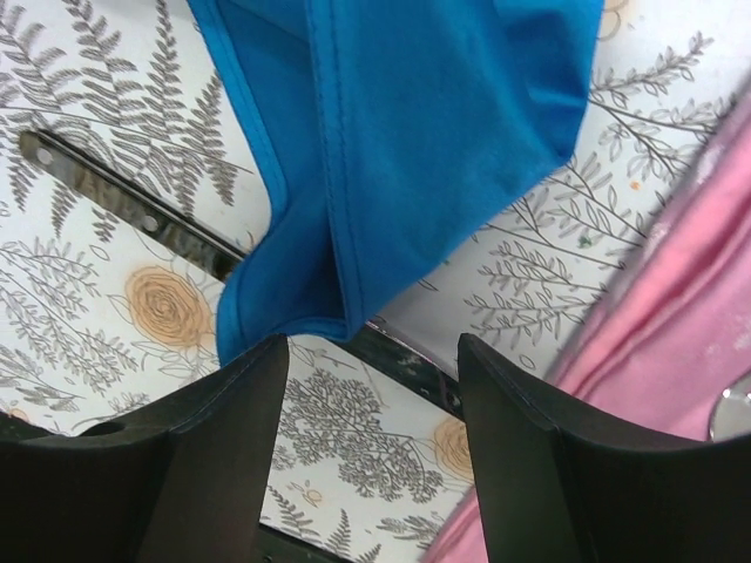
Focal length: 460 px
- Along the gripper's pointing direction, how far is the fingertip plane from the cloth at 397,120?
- 2.9cm or so.
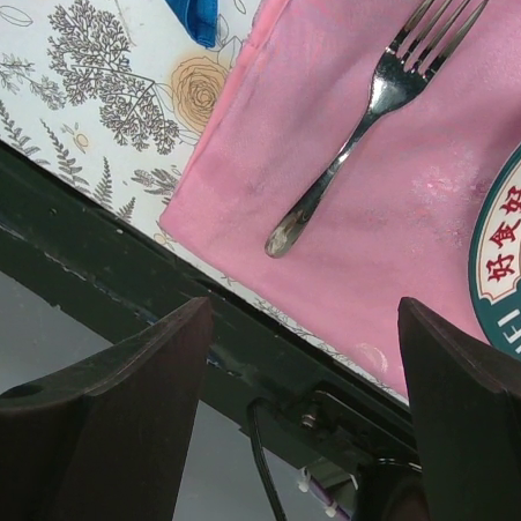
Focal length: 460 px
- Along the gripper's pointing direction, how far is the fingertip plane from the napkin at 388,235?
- 7.4cm or so.
